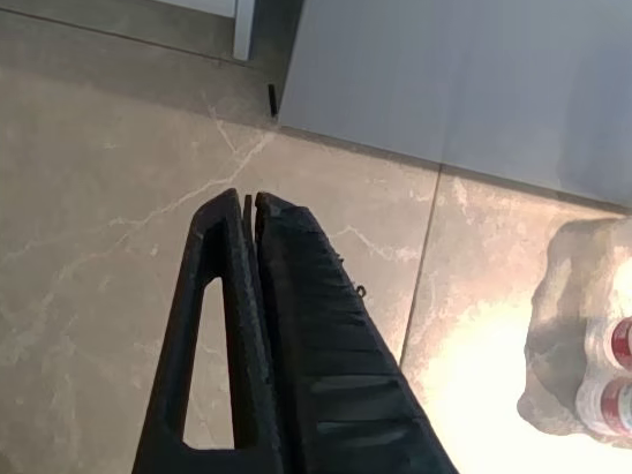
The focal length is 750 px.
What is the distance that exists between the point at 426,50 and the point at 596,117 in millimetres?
174

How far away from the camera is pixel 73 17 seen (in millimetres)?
876

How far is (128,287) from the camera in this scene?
83.5 centimetres

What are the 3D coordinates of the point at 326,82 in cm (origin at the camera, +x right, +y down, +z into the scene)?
(0.7, -15.2, 74.5)

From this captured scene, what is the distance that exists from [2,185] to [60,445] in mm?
312

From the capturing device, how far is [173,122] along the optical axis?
87.3cm

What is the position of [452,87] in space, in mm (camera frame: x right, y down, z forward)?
(120, -136, 706)

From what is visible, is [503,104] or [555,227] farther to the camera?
[555,227]

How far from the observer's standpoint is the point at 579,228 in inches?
35.74

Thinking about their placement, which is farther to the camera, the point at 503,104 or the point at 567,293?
the point at 567,293

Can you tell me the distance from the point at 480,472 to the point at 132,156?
533 millimetres

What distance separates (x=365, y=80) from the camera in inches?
28.58

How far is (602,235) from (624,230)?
0.078ft

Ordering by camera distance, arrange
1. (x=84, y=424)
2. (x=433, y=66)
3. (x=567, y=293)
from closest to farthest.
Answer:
(x=433, y=66)
(x=84, y=424)
(x=567, y=293)

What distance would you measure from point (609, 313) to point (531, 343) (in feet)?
0.28

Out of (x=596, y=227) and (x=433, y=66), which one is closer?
(x=433, y=66)

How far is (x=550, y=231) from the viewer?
0.91 meters

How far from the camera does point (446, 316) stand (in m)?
0.88

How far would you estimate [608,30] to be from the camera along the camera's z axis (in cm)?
58.2

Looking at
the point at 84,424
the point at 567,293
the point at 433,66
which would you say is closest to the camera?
the point at 433,66

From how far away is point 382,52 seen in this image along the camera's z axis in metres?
0.67

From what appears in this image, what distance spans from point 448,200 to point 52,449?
0.54m

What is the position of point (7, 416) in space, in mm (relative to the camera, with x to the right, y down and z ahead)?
(-350, 205, 792)
